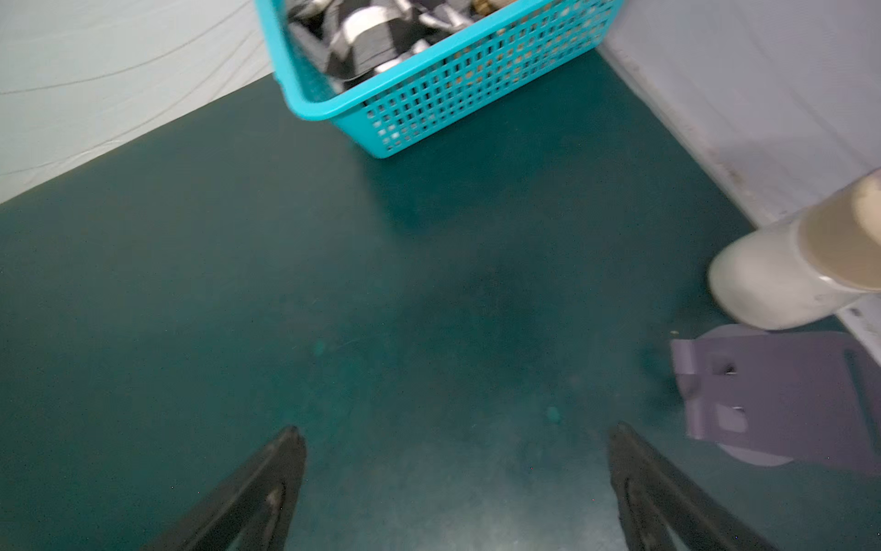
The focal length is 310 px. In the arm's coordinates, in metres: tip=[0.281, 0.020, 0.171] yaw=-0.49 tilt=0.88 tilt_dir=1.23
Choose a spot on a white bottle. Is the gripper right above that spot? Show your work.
White bottle: pixel (786, 267)
Going straight down, the gripper lands at: (482, 421)
Error right in the picture ~ 0.192 m
Error up in the picture ~ 0.081 m
Picture right, in the arm's axes = (cos(yaw), sin(yaw)) = (cos(-0.49), sin(-0.49)) = (0.882, -0.471)
Picture up, in the arm's axes = (-sin(yaw), cos(yaw)) = (0.471, 0.882)
Move = error right * picture right + error up * picture up = 0.192 * (0.882, -0.471) + 0.081 * (0.471, 0.882) = (0.207, -0.019) m
Target = tip + move = (0.281, 0.020) + (0.207, -0.019) = (0.488, 0.001) m
Length of the move = sqrt(0.207**2 + (-0.019)**2) = 0.208 m
Lined up (within 0.02 m)? 0.208 >= 0.02, so no
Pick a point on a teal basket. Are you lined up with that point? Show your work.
Teal basket: pixel (429, 95)
Going straight down, the gripper lands at: (482, 421)
Error right in the picture ~ -0.033 m
Error up in the picture ~ 0.269 m
Picture right, in the arm's axes = (cos(yaw), sin(yaw)) = (cos(-0.49), sin(-0.49)) = (0.882, -0.471)
Picture up, in the arm's axes = (-sin(yaw), cos(yaw)) = (0.471, 0.882)
Move = error right * picture right + error up * picture up = -0.033 * (0.882, -0.471) + 0.269 * (0.471, 0.882) = (0.098, 0.253) m
Target = tip + move = (0.281, 0.020) + (0.098, 0.253) = (0.379, 0.273) m
Length of the move = sqrt(0.098**2 + 0.253**2) = 0.271 m
Lined up (within 0.02 m)? 0.271 >= 0.02, so no
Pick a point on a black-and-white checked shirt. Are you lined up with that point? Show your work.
Black-and-white checked shirt: pixel (372, 29)
Going straight down, the gripper lands at: (482, 421)
Error right in the picture ~ -0.075 m
Error up in the picture ~ 0.299 m
Picture right, in the arm's axes = (cos(yaw), sin(yaw)) = (cos(-0.49), sin(-0.49)) = (0.882, -0.471)
Picture up, in the arm's axes = (-sin(yaw), cos(yaw)) = (0.471, 0.882)
Move = error right * picture right + error up * picture up = -0.075 * (0.882, -0.471) + 0.299 * (0.471, 0.882) = (0.075, 0.299) m
Target = tip + move = (0.281, 0.020) + (0.075, 0.299) = (0.356, 0.319) m
Length of the move = sqrt(0.075**2 + 0.299**2) = 0.308 m
Lined up (within 0.02 m)? 0.308 >= 0.02, so no
